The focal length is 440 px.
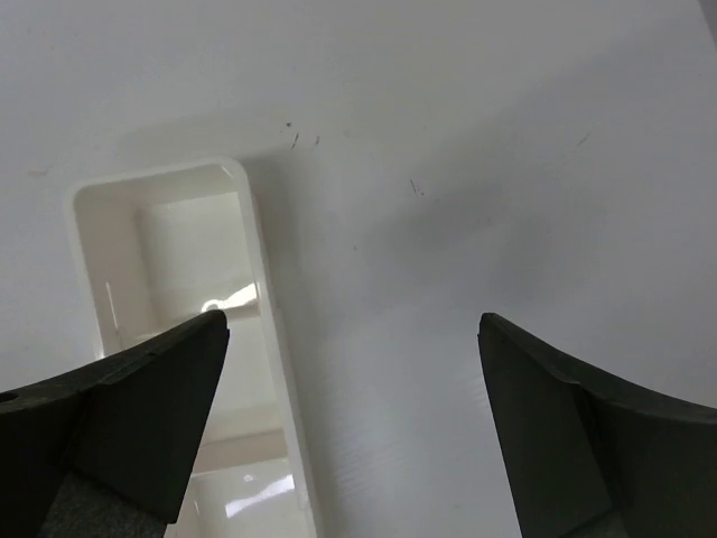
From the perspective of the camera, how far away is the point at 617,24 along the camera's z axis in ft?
0.983

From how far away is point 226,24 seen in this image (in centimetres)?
28.8

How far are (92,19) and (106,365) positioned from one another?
0.955 ft

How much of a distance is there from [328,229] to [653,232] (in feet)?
0.750

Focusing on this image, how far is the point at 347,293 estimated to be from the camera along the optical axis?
30.1cm

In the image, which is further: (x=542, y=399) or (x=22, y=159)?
(x=22, y=159)

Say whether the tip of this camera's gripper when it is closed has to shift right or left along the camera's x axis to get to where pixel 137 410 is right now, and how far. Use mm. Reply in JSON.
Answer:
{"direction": "left", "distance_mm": 44}

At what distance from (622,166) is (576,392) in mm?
279

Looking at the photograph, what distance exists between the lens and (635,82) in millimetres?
302

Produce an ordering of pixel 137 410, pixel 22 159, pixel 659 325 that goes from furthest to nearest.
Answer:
pixel 659 325, pixel 22 159, pixel 137 410

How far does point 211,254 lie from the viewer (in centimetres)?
29.4

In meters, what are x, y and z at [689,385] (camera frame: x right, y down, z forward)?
(0.232, 0.086, 0.314)

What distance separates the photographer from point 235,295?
0.295 m

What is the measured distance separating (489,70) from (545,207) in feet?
0.333

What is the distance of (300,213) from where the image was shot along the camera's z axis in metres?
0.297

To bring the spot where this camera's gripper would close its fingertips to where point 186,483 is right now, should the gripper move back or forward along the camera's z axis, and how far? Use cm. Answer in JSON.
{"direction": "back", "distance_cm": 3.0}

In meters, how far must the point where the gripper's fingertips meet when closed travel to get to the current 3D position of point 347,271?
0.152

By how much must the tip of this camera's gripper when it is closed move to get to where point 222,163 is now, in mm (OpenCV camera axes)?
(-72, -73, 83)

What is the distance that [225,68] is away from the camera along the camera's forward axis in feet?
0.950

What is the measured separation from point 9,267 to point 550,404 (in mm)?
343

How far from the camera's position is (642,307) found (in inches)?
12.20

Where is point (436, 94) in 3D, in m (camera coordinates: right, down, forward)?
(0.046, -0.116, 0.297)

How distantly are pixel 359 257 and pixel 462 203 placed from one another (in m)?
0.079

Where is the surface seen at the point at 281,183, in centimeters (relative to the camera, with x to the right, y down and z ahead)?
(-5.8, -5.5, 29.5)

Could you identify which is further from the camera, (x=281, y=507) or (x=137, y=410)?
(x=281, y=507)

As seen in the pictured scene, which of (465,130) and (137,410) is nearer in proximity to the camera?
(137,410)

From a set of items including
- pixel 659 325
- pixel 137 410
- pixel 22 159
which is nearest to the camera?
pixel 137 410
